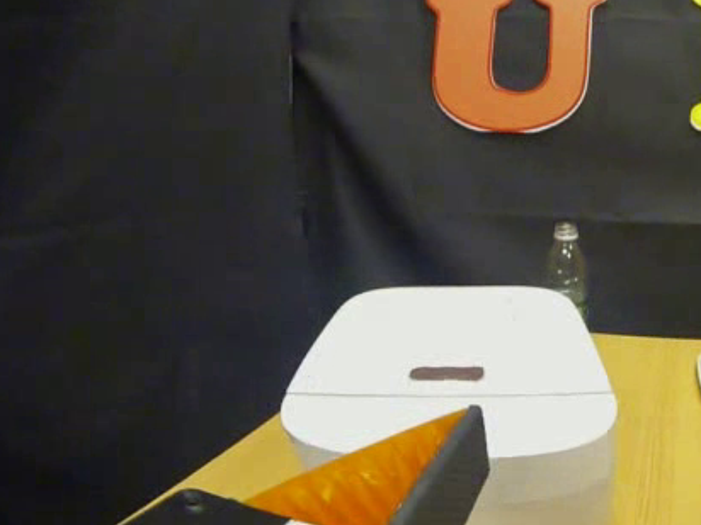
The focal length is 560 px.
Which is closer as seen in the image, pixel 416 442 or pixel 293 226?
pixel 416 442

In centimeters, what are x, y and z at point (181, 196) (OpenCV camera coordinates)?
(-28.8, -10.3, 86.1)

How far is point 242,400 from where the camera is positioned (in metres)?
0.986

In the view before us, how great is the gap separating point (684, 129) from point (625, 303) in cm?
33.8

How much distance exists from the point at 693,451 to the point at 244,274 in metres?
0.751

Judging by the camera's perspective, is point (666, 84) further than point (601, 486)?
Yes

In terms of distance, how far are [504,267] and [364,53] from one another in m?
0.481

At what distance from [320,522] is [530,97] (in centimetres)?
81.5

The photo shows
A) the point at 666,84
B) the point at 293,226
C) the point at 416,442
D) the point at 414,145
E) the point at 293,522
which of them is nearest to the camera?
the point at 293,522

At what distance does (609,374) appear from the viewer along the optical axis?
629mm

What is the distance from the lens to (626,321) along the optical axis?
31.65 inches

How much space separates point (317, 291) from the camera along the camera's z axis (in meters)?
1.062

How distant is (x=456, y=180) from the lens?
2.872 ft

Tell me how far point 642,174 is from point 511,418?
1.961 feet

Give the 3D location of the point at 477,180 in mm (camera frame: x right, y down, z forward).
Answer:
(206, -151, 859)

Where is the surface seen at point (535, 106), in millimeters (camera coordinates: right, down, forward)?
(279, -278, 778)

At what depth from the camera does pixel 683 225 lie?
710mm

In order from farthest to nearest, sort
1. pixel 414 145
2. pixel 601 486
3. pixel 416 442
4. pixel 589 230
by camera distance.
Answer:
pixel 414 145
pixel 589 230
pixel 601 486
pixel 416 442

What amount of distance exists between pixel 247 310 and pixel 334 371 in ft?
1.969

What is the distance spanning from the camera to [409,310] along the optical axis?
19.71 inches

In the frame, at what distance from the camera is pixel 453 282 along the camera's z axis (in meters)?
0.944

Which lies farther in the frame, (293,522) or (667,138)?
(667,138)

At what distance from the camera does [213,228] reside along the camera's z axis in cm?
90.6
